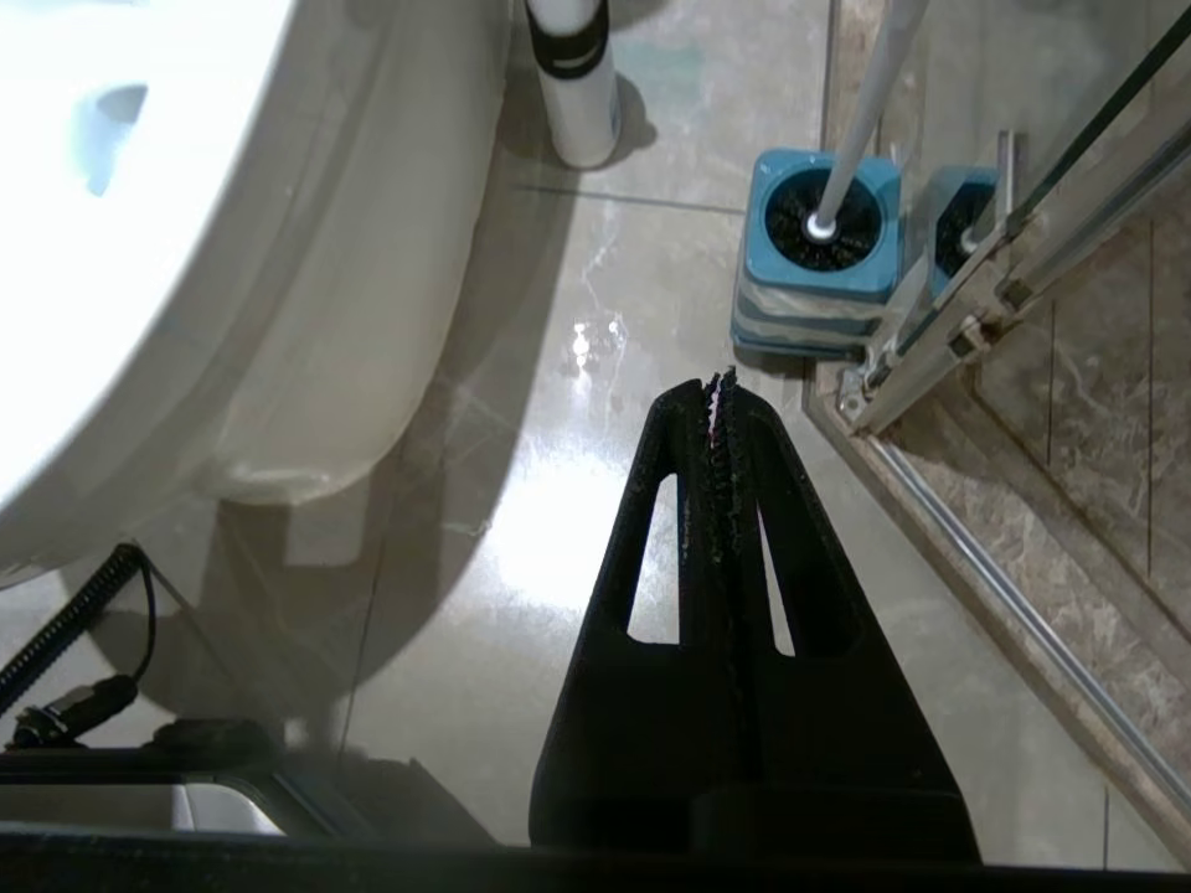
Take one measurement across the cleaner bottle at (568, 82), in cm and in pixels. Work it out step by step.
Real size ≈ 5.8 cm
Edge pixels: (542, 86), (614, 77)
Size in pixels = √((614 − 542)² + (86 − 77)²) = 73 px
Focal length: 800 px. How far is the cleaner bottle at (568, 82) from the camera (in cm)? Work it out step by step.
Distance from the camera = focal length × real size / size in pixels = 800 × 5.8 / 73 = 63.6 cm
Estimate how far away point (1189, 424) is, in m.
0.613
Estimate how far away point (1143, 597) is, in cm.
57.7
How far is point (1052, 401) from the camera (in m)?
0.625
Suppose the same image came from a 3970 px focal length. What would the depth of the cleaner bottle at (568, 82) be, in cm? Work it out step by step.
Distance from the camera = focal length × real size / size in pixels = 3970 × 5.8 / 73 = 315.4 cm
